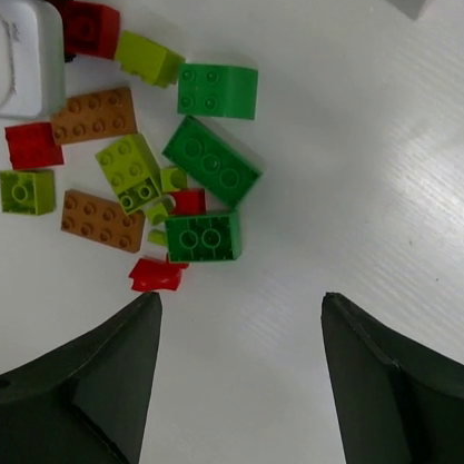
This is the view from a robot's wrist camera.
Is the larger green brick at (197, 149) right of the gripper or left of it?
Answer:
Left
What forward advance puts the fingertips level with the larger green brick at (197, 149)?
Answer:
157 millimetres
